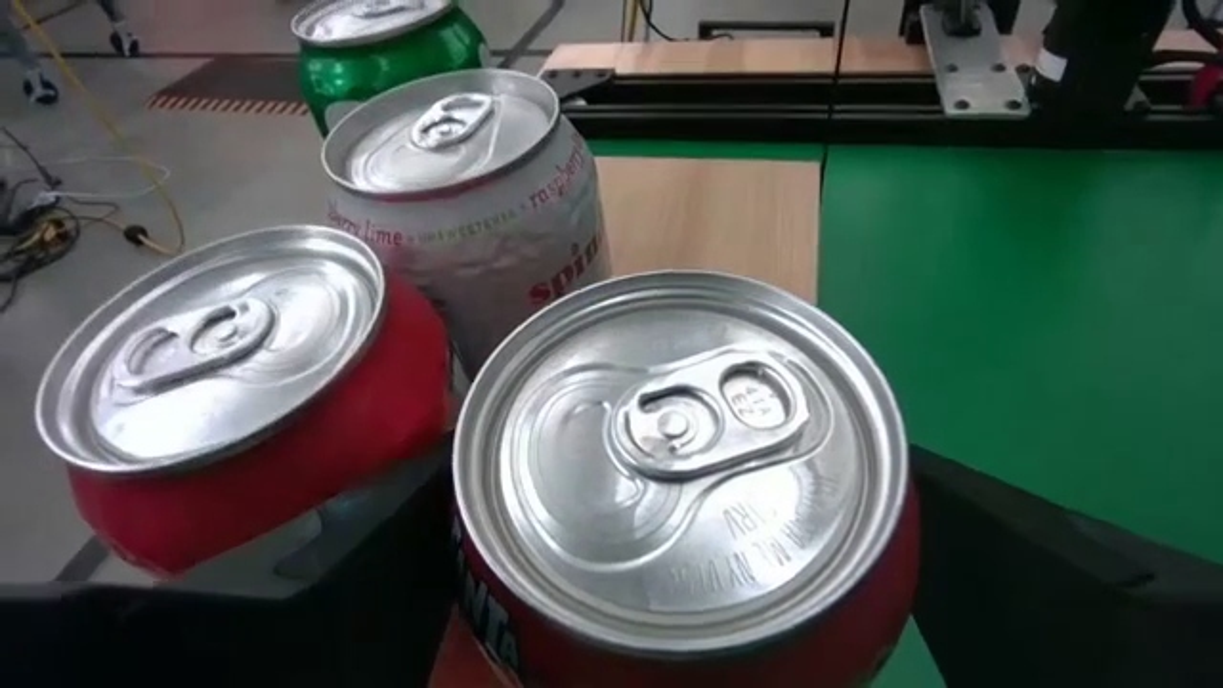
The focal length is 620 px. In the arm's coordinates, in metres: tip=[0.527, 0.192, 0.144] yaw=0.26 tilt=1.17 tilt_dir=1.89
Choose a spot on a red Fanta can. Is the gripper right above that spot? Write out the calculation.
Red Fanta can: pixel (681, 507)
Where the gripper would land: (674, 457)
Gap right in the image ≈ 0.001 m
Gap up in the image ≈ -0.029 m
Image right, in the arm's axes = (cos(yaw), sin(yaw)) = (cos(0.26), sin(0.26)) = (0.966, 0.257)
Image up, in the arm's axes = (-sin(yaw), cos(yaw)) = (-0.257, 0.966)
Move = gap right × image right + gap up × image up = 0.001 × (0.966, 0.257) + (-0.029) × (-0.257, 0.966) = (0.008, -0.028) m
Goal = tip + move = (0.527, 0.192) + (0.008, -0.028) = (0.535, 0.164) m
Distance to move = √(0.008² + (-0.028)²) = 0.029 m
Lined up (within 0.02 m)? 0.029 ≥ 0.02, so no
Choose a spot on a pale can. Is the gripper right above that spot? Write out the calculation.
Pale can: pixel (469, 201)
Where the gripper would land: (674, 457)
Gap right in the image ≈ -0.035 m
Gap up in the image ≈ 0.042 m
Image right, in the arm's axes = (cos(yaw), sin(yaw)) = (cos(0.26), sin(0.26)) = (0.966, 0.257)
Image up, in the arm's axes = (-sin(yaw), cos(yaw)) = (-0.257, 0.966)
Move = gap right × image right + gap up × image up = -0.035 × (0.966, 0.257) + 0.042 × (-0.257, 0.966) = (-0.045, 0.032) m
Goal = tip + move = (0.527, 0.192) + (-0.045, 0.032) = (0.482, 0.224) m
Distance to move = √((-0.045)² + 0.032²) = 0.055 m
Lined up (within 0.02 m)? 0.055 ≥ 0.02, so no
